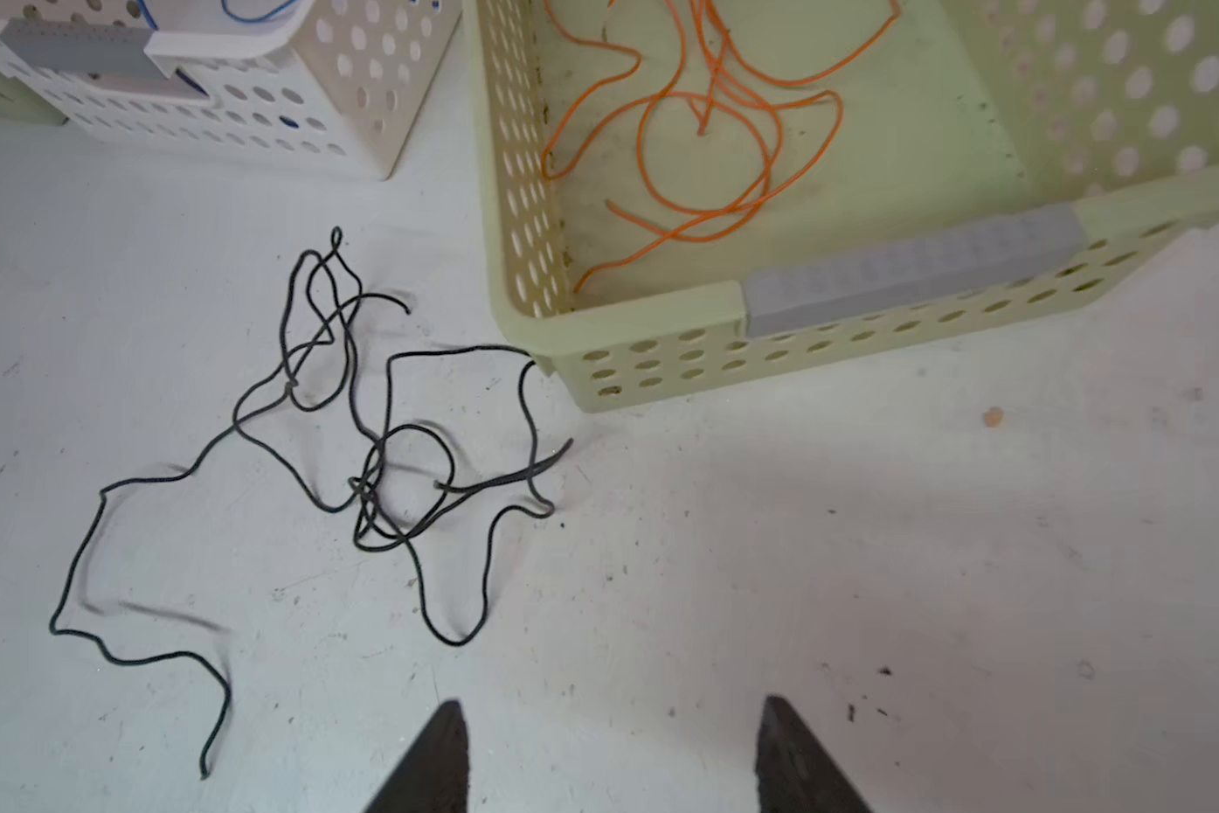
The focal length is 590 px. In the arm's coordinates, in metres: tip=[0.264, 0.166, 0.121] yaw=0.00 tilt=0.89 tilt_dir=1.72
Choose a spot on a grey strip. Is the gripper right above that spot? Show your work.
Grey strip: at (993, 251)
Going straight down, the gripper lands at: (655, 697)
Gap right in the image ≈ 0.092 m
Gap up in the image ≈ 0.094 m
Image right, in the arm's axes = (cos(yaw), sin(yaw)) = (cos(0.00), sin(0.00)) = (1.000, 0.000)
Image up, in the arm's axes = (-sin(yaw), cos(yaw)) = (0.000, 1.000)
Move = gap right * image right + gap up * image up = 0.092 * (1.000, 0.000) + 0.094 * (0.000, 1.000) = (0.092, 0.094) m
New position = tip + move = (0.264, 0.166) + (0.092, 0.094) = (0.356, 0.260) m
Length of the move = sqrt(0.092^2 + 0.094^2) = 0.132 m
Lined up (within 0.02 m)? 0.132 >= 0.02, so no
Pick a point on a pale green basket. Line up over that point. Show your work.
Pale green basket: at (1086, 76)
Going straight down, the gripper lands at: (655, 697)
Gap right in the image ≈ 0.158 m
Gap up in the image ≈ 0.180 m
Image right, in the arm's axes = (cos(yaw), sin(yaw)) = (cos(0.00), sin(0.00)) = (1.000, 0.000)
Image up, in the arm's axes = (-sin(yaw), cos(yaw)) = (0.000, 1.000)
Move = gap right * image right + gap up * image up = 0.158 * (1.000, 0.000) + 0.180 * (0.000, 1.000) = (0.158, 0.180) m
New position = tip + move = (0.264, 0.166) + (0.158, 0.180) = (0.422, 0.346) m
Length of the move = sqrt(0.158^2 + 0.180^2) = 0.240 m
Already lined up (within 0.02 m)? 0.240 >= 0.02, so no
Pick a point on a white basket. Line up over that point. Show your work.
White basket: at (312, 83)
Going straight down, the gripper lands at: (655, 697)
Gap right in the image ≈ -0.121 m
Gap up in the image ≈ 0.207 m
Image right, in the arm's axes = (cos(yaw), sin(yaw)) = (cos(0.00), sin(0.00)) = (1.000, 0.000)
Image up, in the arm's axes = (-sin(yaw), cos(yaw)) = (0.000, 1.000)
Move = gap right * image right + gap up * image up = -0.121 * (1.000, 0.000) + 0.207 * (0.000, 1.000) = (-0.121, 0.207) m
New position = tip + move = (0.264, 0.166) + (-0.121, 0.207) = (0.143, 0.373) m
Length of the move = sqrt((-0.121)^2 + 0.207^2) = 0.240 m
Already lined up (within 0.02 m)? 0.240 >= 0.02, so no
